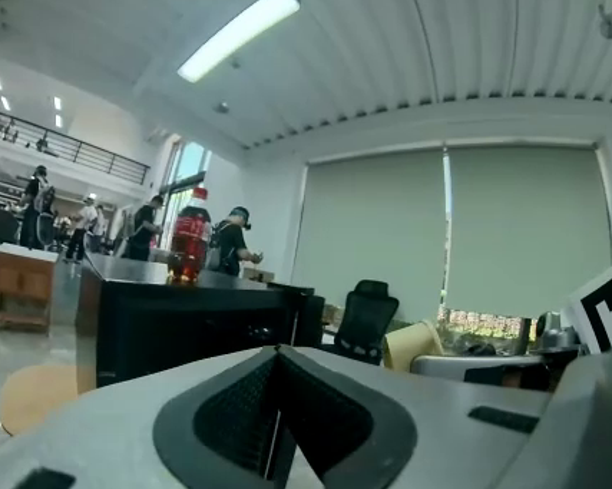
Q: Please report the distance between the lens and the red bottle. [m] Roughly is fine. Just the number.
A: 0.3
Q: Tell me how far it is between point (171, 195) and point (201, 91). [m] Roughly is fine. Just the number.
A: 3.5
